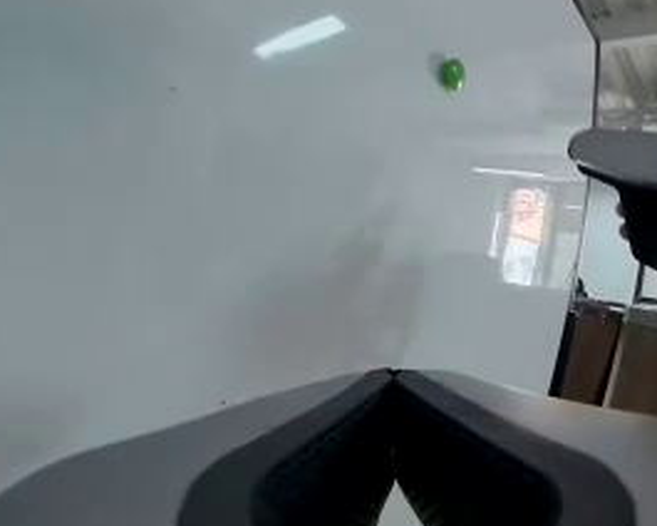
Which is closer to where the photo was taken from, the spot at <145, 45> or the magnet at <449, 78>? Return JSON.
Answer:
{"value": "spot at <145, 45>"}
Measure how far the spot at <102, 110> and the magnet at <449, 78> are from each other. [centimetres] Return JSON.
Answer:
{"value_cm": 28.3}
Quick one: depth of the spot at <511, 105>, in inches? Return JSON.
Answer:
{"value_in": 15.4}
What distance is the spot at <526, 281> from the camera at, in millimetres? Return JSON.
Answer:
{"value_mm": 492}
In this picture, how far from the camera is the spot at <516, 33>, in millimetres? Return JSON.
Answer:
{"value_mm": 373}
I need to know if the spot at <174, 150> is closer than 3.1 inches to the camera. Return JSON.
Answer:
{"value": false}
